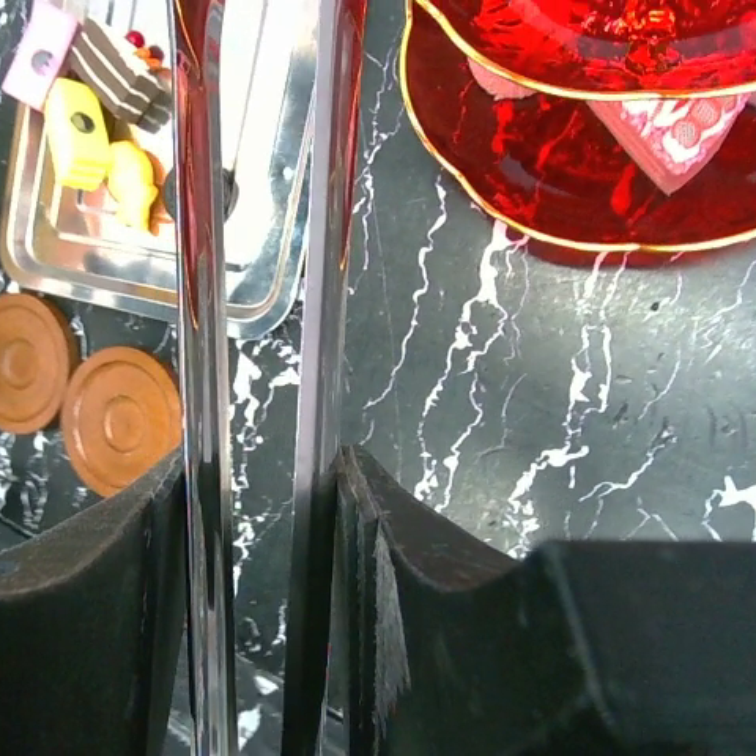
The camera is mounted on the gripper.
the yellow sweet at (131, 172) camera distance (cm) = 41.4
camera-to-silver tray at (65, 244) distance (cm) = 46.3
max dimension of the yellow sweet at (131, 172) (cm) = 6.2
